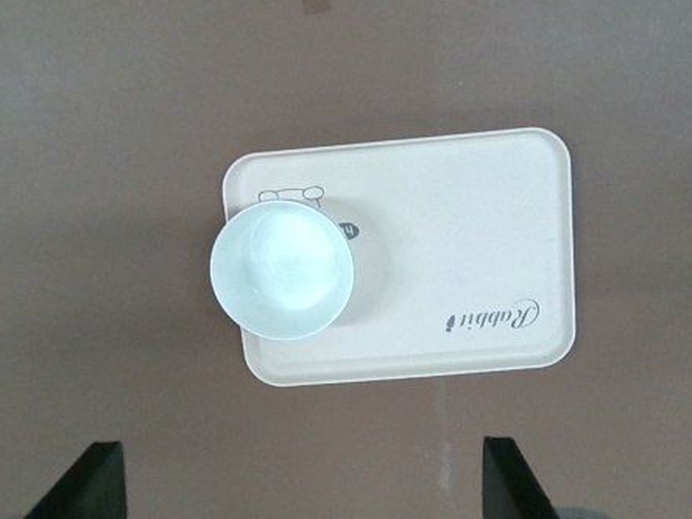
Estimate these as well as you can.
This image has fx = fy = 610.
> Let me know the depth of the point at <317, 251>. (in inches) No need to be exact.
21 inches
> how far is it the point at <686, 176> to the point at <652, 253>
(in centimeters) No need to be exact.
7 centimeters
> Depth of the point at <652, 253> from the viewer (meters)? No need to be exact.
0.54 meters
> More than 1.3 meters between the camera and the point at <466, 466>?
no
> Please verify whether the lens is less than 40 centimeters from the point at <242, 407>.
no
